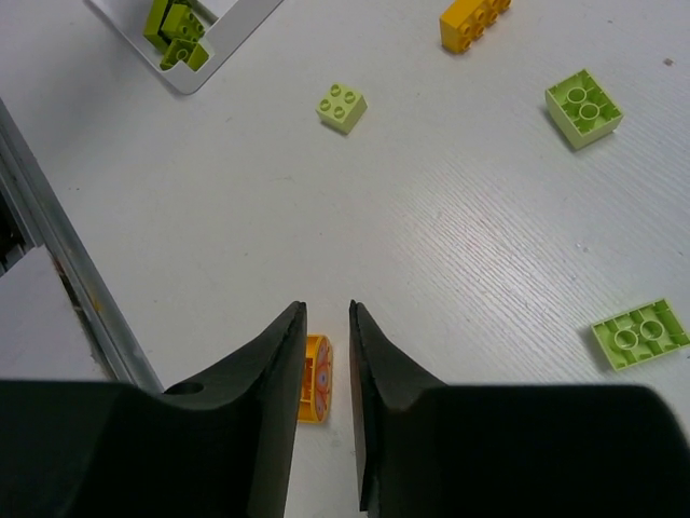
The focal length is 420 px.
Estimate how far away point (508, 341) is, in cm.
30.3
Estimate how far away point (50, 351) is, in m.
0.417
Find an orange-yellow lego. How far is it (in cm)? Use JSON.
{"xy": [317, 380], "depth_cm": 30.1}
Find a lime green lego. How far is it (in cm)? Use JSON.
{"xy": [583, 110], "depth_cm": 30.7}
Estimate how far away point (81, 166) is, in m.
0.470
